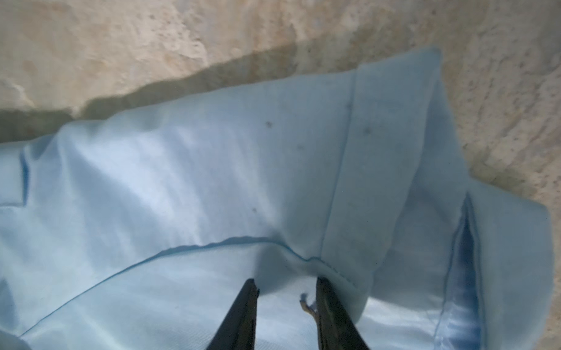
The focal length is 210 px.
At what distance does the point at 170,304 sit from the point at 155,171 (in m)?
0.070

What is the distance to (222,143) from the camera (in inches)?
3.37

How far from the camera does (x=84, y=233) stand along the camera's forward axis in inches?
4.21

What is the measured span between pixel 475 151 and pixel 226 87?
0.342 feet

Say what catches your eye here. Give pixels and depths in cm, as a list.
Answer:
- fabric [206, 166]: 8.9 cm

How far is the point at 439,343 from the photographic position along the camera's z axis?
9.0 centimetres

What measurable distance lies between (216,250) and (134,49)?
9.5 centimetres

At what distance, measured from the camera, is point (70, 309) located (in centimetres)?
12.7

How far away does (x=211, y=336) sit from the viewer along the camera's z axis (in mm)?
115

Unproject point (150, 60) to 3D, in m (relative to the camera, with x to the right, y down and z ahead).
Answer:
(-0.060, -0.050, 0.096)

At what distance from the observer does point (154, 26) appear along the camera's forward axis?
9.2 cm

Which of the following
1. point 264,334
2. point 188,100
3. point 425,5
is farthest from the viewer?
point 264,334

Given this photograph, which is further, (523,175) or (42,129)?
(42,129)

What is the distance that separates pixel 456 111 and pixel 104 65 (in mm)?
157

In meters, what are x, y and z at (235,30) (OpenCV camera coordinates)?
(-0.018, -0.056, 0.085)

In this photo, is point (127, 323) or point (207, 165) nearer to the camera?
point (207, 165)

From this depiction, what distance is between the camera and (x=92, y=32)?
0.099 m

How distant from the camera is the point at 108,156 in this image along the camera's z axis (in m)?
0.095
